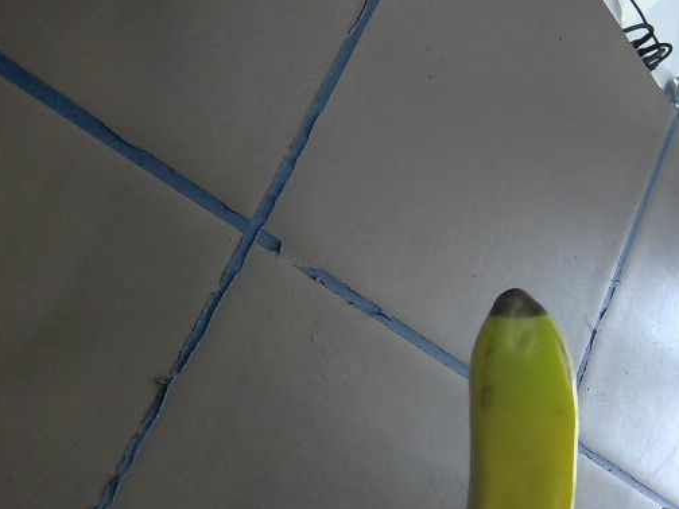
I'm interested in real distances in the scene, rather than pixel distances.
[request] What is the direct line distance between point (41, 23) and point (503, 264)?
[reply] Around 0.397 meters.
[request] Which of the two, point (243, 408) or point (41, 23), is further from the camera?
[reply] Point (243, 408).
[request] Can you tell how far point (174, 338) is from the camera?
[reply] Around 0.387 meters.
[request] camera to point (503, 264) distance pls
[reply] Around 0.559 meters.
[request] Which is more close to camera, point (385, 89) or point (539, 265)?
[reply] Point (385, 89).
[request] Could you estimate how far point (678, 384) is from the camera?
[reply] Around 0.750 meters.
